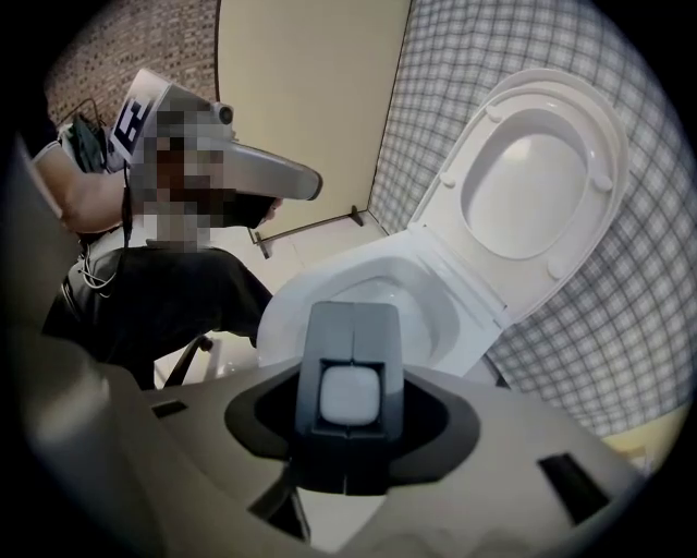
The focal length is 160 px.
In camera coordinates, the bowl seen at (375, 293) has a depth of 509 millimeters.
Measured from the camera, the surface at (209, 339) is 564 millimeters away.
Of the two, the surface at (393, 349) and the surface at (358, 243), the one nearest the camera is the surface at (393, 349).
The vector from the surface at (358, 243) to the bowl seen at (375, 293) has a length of 614 millimeters.
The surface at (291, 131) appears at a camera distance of 628 millimeters.
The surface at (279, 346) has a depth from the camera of 257 millimeters.
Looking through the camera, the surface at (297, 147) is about 707 millimeters away.
